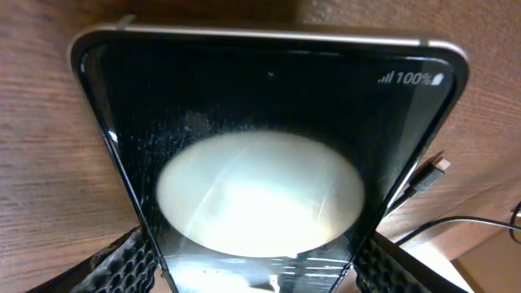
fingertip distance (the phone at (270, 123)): 0.053 meters
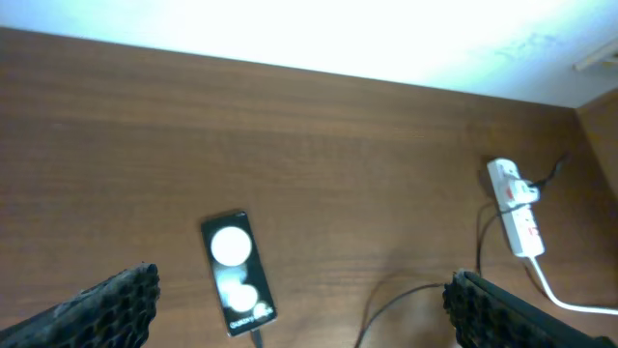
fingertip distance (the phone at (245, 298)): 0.387 meters
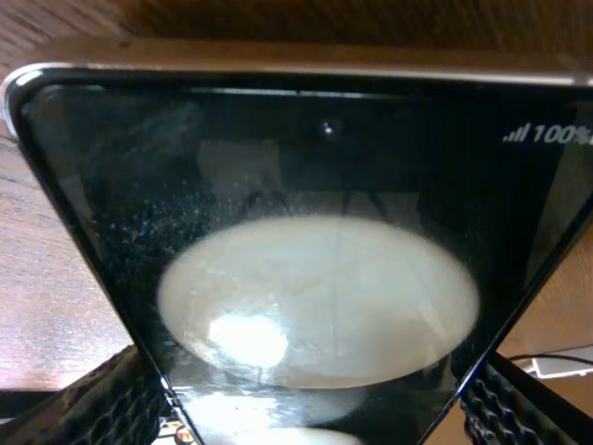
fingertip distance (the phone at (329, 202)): 0.054 meters
